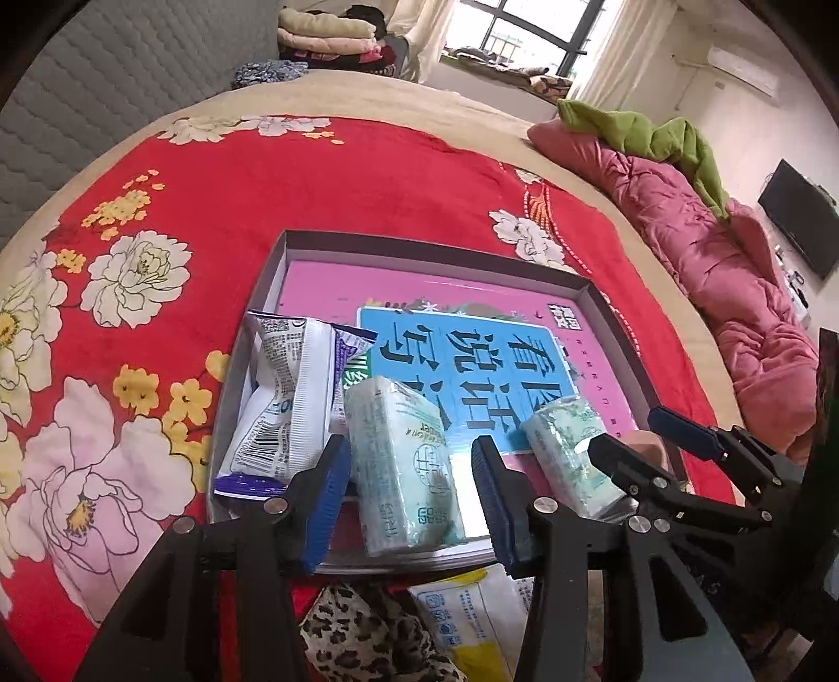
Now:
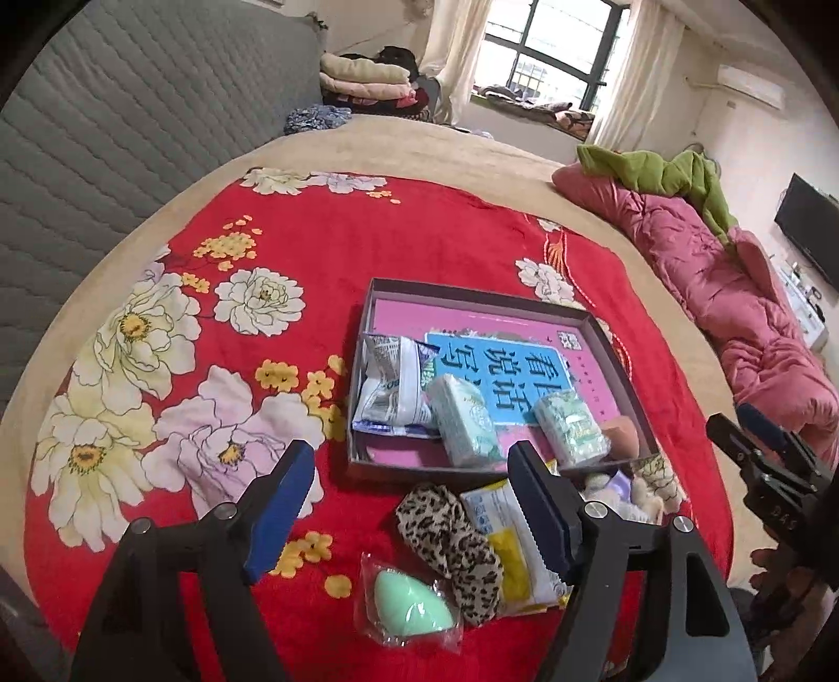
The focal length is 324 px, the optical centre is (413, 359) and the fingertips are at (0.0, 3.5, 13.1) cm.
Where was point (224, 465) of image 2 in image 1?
[71, 535]
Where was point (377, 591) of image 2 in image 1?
out of view
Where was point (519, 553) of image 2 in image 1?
[504, 674]
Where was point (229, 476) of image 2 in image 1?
[73, 555]
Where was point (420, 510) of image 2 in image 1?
[338, 634]
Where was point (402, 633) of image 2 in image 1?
out of view
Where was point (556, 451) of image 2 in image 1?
[559, 494]
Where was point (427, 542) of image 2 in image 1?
out of view
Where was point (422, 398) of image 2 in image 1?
[333, 428]
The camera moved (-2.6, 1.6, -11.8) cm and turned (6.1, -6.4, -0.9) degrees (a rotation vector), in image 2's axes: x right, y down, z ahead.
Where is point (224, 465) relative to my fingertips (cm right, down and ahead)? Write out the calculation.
Match in image 1: (71, 535)
Lens distortion: too large to triangulate
Depth by eye ≈ 19.6 cm
Right of the camera ≈ -13.6 cm
Down from the camera ≈ 7.6 cm
Offset = (right, down, depth) - fingertips = (-13.6, 7.6, 19.6) - (0.0, 3.5, 13.1) = (-13.6, 4.1, 6.5) cm
Would closing now pinch that exact spot? no
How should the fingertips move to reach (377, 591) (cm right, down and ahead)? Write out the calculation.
Match in image 1: out of view, so can't triangulate
Depth by eye ≈ 16.5 cm
Right of the camera ≈ -2.3 cm
Down from the camera ≈ 14.5 cm
Offset = (right, down, depth) - fingertips = (-2.3, 14.5, 16.5) - (0.0, 3.5, 13.1) = (-2.3, 11.0, 3.4) cm
Would closing now pinch that exact spot? no
